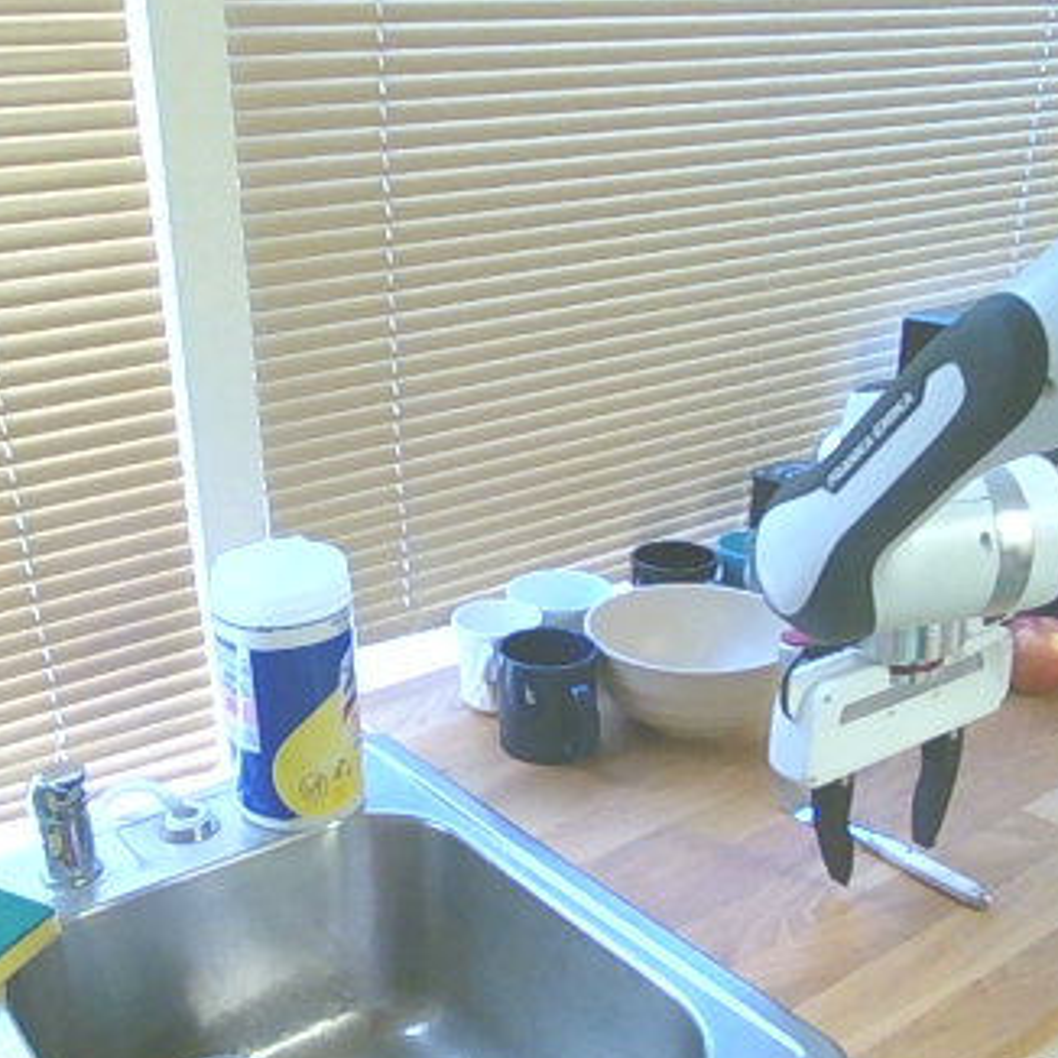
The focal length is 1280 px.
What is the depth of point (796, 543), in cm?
70.9
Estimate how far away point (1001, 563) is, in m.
0.703
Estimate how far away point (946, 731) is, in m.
0.901
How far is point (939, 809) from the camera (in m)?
0.923
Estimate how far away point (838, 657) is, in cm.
84.0
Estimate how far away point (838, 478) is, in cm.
67.1
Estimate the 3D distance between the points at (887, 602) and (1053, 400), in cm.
17.4
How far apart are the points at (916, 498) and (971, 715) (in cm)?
34.0
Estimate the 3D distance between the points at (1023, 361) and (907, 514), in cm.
10.4
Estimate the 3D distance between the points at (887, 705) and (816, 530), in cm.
21.8
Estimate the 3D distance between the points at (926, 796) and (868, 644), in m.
0.168
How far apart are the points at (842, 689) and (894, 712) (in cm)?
5.8
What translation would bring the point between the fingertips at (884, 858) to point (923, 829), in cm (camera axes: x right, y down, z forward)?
3.4, -1.9, 1.3
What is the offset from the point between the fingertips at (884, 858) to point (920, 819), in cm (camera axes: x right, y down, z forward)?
3.2, -2.6, 1.3
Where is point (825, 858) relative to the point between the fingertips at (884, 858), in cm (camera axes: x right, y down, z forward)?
-4.9, -0.3, -1.9
